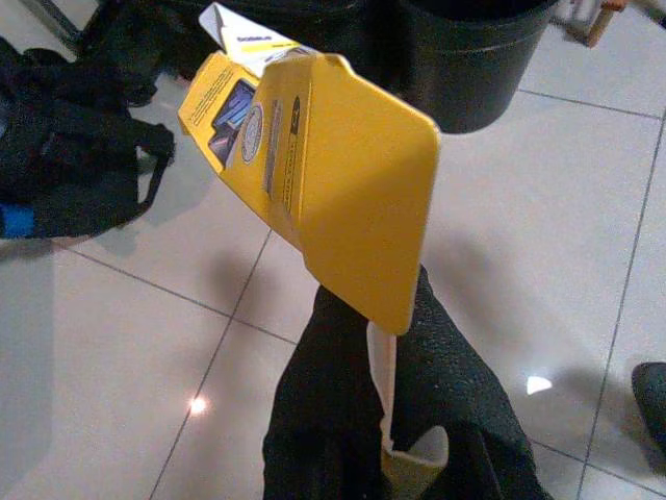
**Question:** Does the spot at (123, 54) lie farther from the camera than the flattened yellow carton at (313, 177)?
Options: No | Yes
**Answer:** Yes

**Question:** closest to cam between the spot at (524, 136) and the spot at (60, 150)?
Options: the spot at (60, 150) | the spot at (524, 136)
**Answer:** the spot at (60, 150)

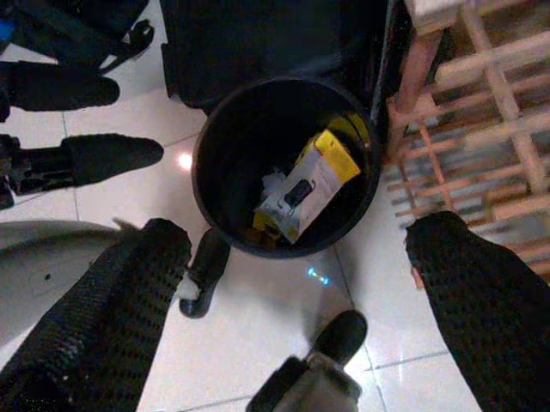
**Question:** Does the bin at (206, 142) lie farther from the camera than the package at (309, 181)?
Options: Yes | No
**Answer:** No

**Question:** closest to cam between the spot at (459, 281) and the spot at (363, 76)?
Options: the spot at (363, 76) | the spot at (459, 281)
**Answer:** the spot at (459, 281)

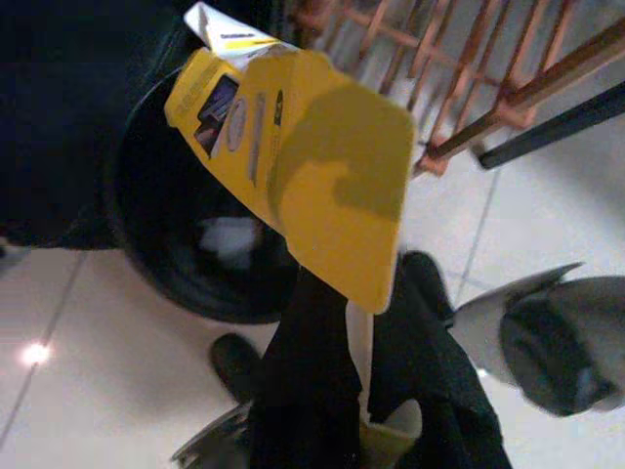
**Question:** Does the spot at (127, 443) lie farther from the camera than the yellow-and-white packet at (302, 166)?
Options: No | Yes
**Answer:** Yes

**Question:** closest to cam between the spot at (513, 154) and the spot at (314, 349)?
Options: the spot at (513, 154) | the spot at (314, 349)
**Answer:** the spot at (314, 349)

